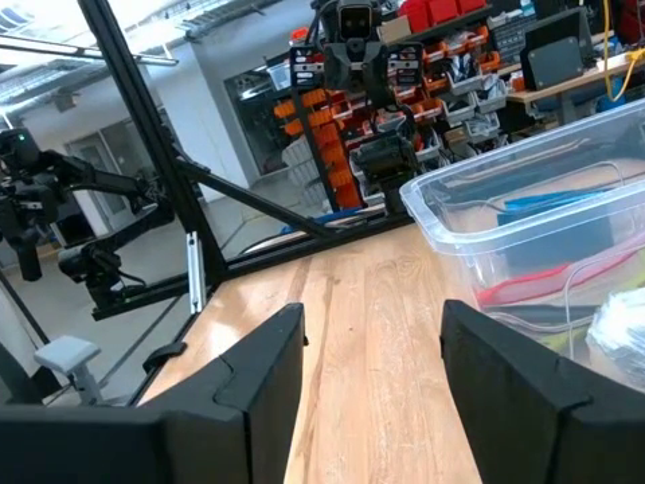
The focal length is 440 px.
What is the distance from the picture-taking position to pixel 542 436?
6.3 cm

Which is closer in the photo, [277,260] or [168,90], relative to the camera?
[277,260]

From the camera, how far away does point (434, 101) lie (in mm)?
2244

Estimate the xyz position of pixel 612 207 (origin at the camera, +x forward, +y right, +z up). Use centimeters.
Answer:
(21.3, 14.5, 1.7)

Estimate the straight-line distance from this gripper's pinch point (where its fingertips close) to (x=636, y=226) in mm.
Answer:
189

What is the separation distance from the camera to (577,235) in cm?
22.6

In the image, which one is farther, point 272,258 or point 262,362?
point 272,258

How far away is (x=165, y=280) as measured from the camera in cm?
87.5

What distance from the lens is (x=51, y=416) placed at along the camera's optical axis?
0.113 ft

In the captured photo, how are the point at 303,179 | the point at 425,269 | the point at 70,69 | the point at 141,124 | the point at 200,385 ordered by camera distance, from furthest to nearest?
the point at 70,69 > the point at 303,179 > the point at 141,124 > the point at 425,269 > the point at 200,385

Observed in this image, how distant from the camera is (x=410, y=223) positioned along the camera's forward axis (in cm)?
75.4

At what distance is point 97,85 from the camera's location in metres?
4.665

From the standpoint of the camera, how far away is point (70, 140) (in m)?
4.759

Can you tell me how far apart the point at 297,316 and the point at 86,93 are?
17.987 feet

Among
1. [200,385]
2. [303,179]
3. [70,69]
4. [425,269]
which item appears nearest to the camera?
[200,385]

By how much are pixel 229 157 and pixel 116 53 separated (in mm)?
4611

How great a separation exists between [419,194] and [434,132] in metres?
2.087

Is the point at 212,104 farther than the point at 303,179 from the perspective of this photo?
Yes

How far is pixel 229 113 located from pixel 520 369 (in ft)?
17.547

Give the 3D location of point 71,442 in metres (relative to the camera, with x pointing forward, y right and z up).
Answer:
(0.035, -0.020, -0.016)

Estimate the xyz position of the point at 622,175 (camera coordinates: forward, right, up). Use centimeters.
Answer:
(40.1, 28.2, 6.3)

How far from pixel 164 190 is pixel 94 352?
514 millimetres

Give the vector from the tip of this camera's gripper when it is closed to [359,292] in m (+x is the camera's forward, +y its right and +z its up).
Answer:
(0.461, 0.037, -0.047)

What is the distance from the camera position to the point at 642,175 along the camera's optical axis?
1.301ft

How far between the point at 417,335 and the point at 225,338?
0.275m

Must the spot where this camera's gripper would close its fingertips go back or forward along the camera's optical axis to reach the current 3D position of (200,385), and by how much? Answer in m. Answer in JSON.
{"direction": "back", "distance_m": 0.045}

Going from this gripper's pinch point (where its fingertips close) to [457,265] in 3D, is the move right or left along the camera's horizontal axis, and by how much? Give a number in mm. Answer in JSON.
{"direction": "right", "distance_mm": 68}
